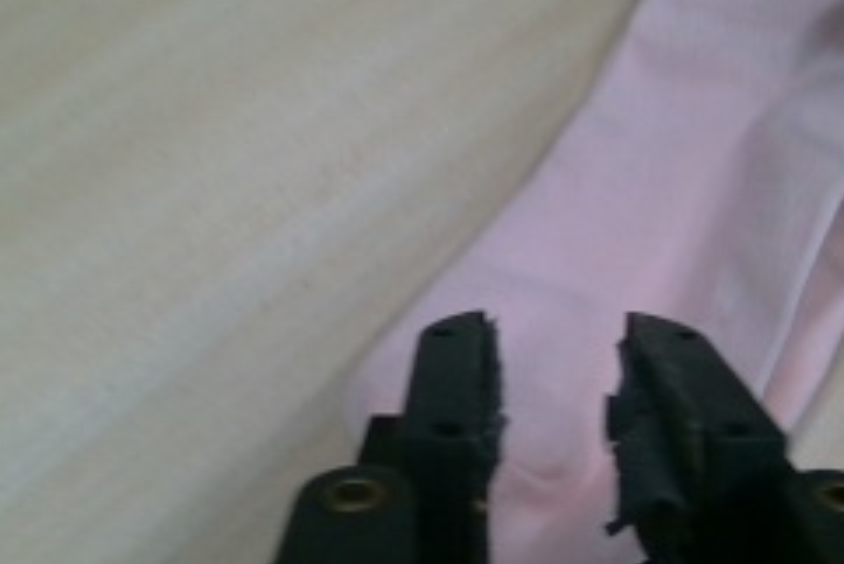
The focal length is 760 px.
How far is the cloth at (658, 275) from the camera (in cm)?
17.6
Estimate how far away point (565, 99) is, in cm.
19.2
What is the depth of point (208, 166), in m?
0.17
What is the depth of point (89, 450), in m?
0.15
